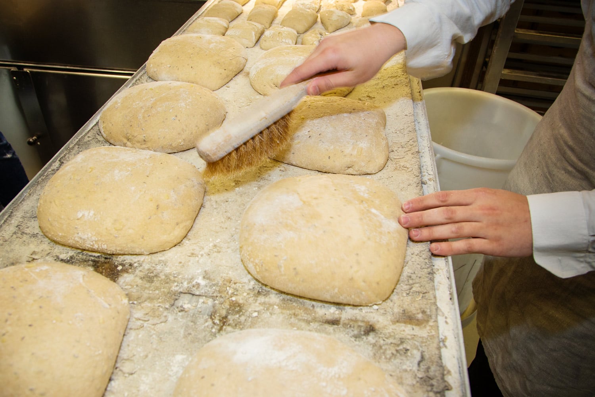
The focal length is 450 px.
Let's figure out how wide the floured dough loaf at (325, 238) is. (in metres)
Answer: 0.214 m.
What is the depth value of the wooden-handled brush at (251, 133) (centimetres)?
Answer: 59.8 cm.
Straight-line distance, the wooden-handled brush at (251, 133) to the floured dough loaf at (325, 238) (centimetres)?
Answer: 17.1 cm.
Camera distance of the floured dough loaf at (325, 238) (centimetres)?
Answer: 57.6 cm.
